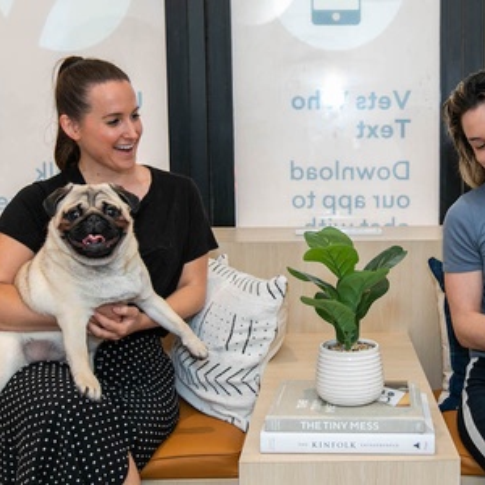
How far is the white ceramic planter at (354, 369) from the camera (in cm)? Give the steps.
Endpoints: (315, 375), (384, 375)
True size ≈ 16.5 cm
Apparent size = 384 − 315 = 69 px
Focal length ≈ 770 px
Distance from the camera = focal length × true size ÷ apparent size = 770 × 16.5 ÷ 69 = 184.1 cm
